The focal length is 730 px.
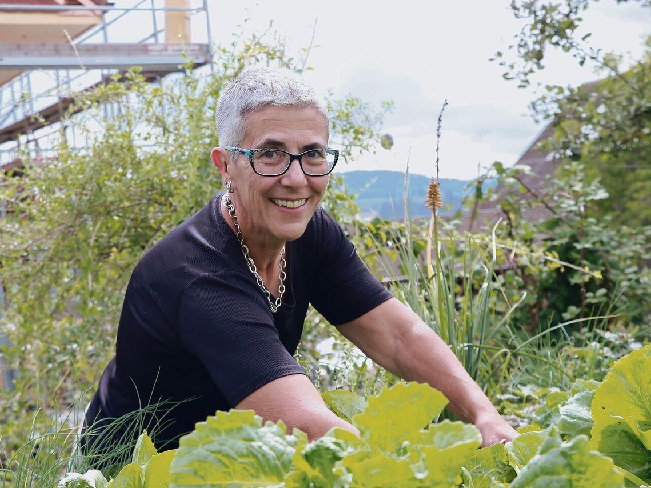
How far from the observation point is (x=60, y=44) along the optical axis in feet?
23.2

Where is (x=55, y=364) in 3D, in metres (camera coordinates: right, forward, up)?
(-1.38, 3.74, -0.62)

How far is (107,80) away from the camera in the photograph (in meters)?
6.80

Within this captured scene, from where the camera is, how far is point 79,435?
56.0 inches

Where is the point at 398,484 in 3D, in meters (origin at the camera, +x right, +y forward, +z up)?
(0.06, 0.64, -0.21)

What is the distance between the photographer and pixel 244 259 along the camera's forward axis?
1826mm

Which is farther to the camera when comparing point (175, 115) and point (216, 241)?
point (175, 115)

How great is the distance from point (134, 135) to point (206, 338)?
2424 millimetres

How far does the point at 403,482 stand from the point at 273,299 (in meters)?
1.40

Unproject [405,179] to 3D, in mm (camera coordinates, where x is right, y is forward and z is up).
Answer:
(319, 2890, 258)

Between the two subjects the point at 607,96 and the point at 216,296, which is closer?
the point at 216,296

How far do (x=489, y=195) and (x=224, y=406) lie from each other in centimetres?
352

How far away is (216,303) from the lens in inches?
62.6

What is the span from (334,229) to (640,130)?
16.8ft

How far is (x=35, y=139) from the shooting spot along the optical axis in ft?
13.6

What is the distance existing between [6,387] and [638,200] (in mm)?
12419

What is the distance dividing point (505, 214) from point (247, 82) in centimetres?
368

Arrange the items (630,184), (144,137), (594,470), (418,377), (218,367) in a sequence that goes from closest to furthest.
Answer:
(594,470) → (218,367) → (418,377) → (144,137) → (630,184)

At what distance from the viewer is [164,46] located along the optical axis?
6953 mm

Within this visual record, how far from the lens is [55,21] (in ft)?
25.5

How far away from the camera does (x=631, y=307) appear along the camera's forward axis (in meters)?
5.10

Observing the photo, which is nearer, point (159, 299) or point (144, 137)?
point (159, 299)

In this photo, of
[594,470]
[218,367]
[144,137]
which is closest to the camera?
[594,470]
